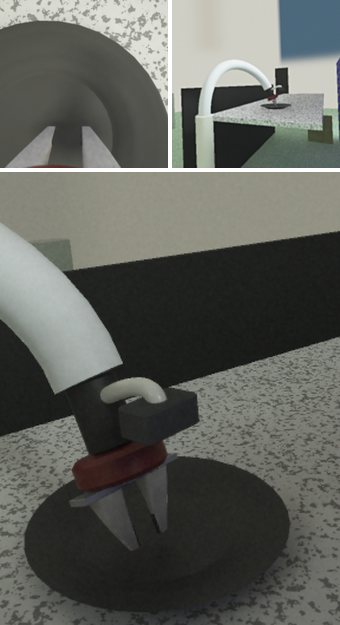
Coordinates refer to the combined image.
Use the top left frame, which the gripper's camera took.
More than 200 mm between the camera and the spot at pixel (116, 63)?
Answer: No.
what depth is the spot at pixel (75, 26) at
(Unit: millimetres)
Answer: 110 mm.
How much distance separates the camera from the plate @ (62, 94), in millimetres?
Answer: 121 mm.
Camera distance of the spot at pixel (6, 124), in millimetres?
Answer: 117 mm.
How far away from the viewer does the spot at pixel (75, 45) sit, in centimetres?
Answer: 11.5 cm.
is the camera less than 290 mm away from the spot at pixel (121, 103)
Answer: Yes.
